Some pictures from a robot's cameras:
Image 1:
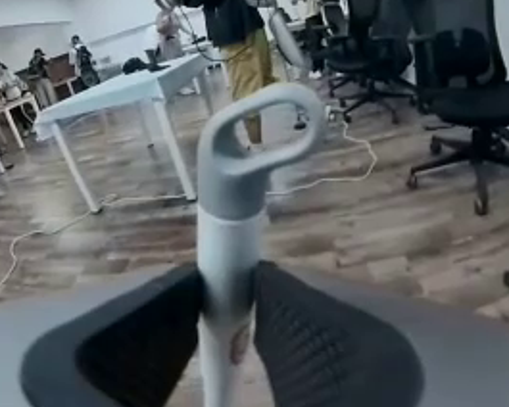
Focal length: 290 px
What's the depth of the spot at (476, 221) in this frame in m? Roughly 1.10 m
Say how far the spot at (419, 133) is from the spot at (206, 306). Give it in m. Roughly 2.07 m
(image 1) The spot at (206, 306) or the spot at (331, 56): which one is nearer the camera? The spot at (206, 306)
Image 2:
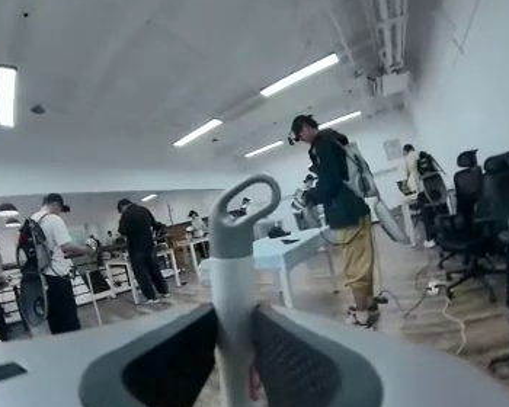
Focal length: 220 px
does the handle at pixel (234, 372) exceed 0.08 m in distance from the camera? Yes
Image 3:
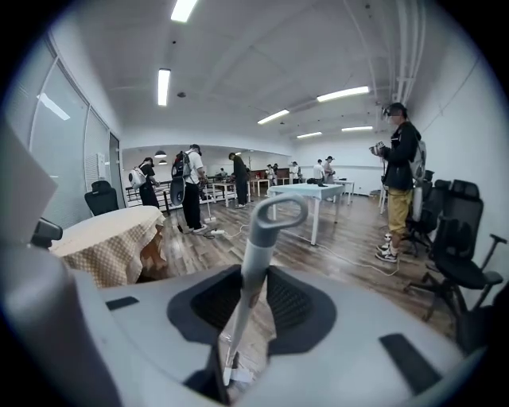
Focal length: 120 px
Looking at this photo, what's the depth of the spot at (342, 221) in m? Roughly 2.21 m
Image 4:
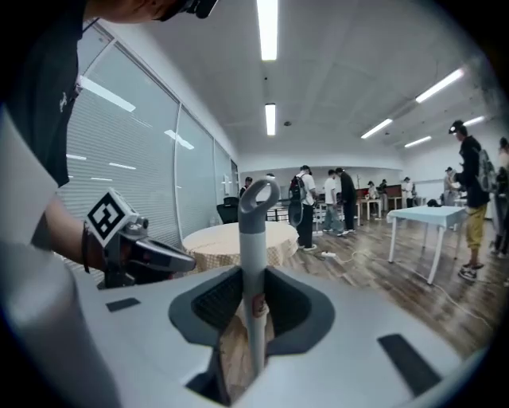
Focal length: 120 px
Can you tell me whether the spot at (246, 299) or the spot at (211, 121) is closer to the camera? The spot at (246, 299)
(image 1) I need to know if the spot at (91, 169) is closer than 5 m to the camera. Yes
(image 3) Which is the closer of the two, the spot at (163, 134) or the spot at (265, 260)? The spot at (265, 260)
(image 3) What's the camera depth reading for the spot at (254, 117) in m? Roughly 4.37 m
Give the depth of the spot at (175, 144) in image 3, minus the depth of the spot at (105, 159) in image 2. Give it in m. -0.78 m
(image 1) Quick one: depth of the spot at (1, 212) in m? Roughly 2.06 m
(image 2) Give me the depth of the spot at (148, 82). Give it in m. Roughly 3.19 m
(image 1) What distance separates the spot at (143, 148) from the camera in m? Roughly 2.68 m
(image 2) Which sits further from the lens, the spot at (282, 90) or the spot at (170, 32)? The spot at (282, 90)
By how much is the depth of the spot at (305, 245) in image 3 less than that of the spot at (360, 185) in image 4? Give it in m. 2.80 m
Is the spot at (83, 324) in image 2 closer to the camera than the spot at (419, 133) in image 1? No
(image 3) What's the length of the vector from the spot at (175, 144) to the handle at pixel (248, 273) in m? Roughly 4.48 m
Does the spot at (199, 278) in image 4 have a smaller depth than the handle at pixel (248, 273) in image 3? Yes
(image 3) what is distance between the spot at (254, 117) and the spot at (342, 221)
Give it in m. Roughly 4.99 m
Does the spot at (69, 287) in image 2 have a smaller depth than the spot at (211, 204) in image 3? Yes
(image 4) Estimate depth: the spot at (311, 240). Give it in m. Roughly 2.11 m
